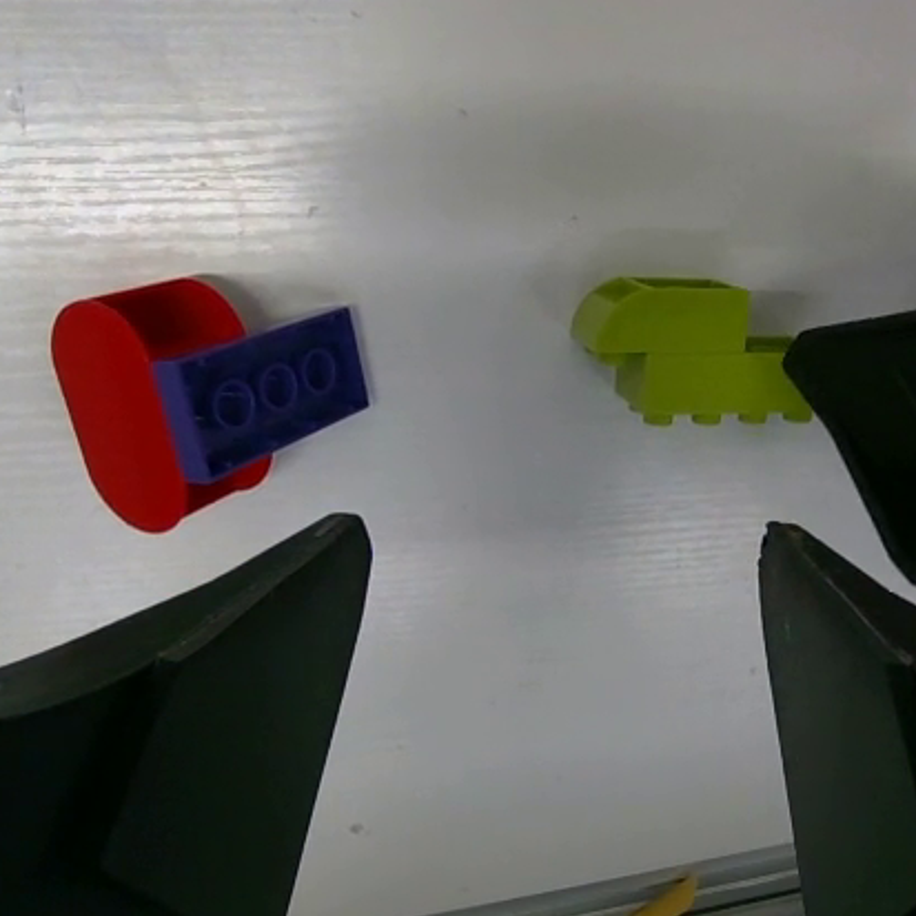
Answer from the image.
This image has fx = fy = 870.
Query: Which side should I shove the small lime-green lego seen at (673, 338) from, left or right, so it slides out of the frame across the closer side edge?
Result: left
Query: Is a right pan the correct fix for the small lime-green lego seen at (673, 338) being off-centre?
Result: yes
